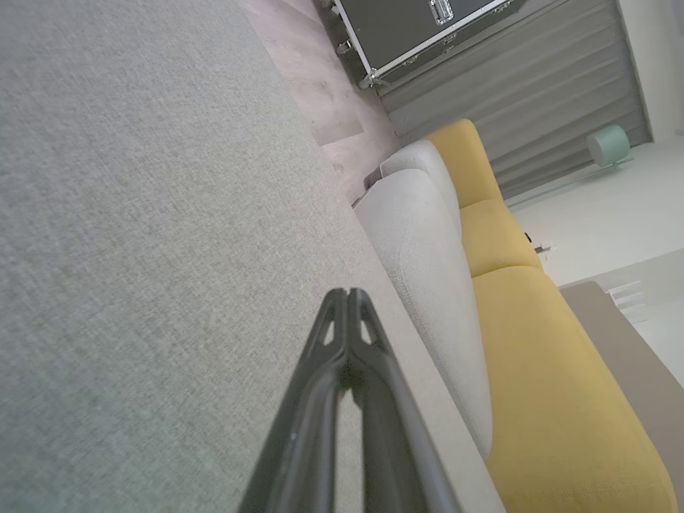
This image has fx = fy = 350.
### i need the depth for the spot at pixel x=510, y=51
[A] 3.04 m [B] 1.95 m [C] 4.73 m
A

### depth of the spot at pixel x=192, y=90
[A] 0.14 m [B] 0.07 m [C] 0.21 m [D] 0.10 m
C

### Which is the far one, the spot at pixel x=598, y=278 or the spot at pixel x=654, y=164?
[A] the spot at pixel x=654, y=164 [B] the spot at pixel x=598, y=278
A

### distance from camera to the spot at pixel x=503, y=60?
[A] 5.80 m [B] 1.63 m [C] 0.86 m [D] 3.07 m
D

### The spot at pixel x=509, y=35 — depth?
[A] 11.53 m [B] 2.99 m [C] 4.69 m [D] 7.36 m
B

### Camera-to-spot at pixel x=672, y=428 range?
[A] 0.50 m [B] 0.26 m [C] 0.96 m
C

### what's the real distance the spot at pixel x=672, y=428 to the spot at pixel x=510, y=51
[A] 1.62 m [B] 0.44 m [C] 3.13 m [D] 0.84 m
C

